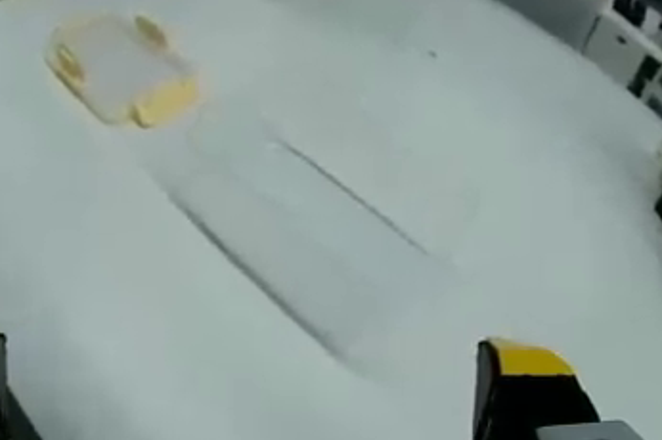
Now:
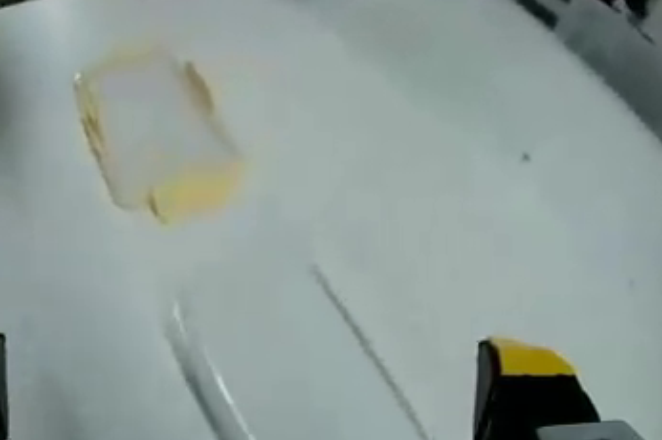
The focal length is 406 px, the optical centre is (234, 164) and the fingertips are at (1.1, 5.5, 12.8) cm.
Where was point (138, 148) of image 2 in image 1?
[113, 81]
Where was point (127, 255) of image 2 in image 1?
[122, 154]
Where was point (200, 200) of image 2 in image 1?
[173, 106]
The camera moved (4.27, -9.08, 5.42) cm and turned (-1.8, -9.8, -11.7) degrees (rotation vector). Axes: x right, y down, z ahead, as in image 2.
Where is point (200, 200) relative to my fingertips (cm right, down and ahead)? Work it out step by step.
Match in image 1: (173, 106)
Lens distortion: small
Without the rotation = (173, 106) rotated by (1.8, 9.8, 11.7) degrees = (257, 89)
Disparity in y = 89 - 200 = -111 px
Pixels from centre = 89 - 164 = -75 px
Depth = (focal length * move down - pixels from centre * move ahead) / disparity = (406 * (-9.08) - (-75) * 5.42) / (-111) = (-3686.48 - (-406.5)) / (-111) = -3279.98 / (-111) = 29.5 cm
Right of the camera = (x - centre x) * depth / focal length = (200 - 234) * 29.5 / 406 = -2.5 cm
Down from the camera = (y - centre y) * depth / focal length = (200 - 164) * 29.5 / 406 = 2.6 cm
From the fingertips = (right, down, depth) - fingertips = (-2.5, 2.6, 29.5) - (1.1, 5.5, 12.8) = (-3.6, -2.9, 16.7) cm
If I closed now, would that point be between the fingertips? no
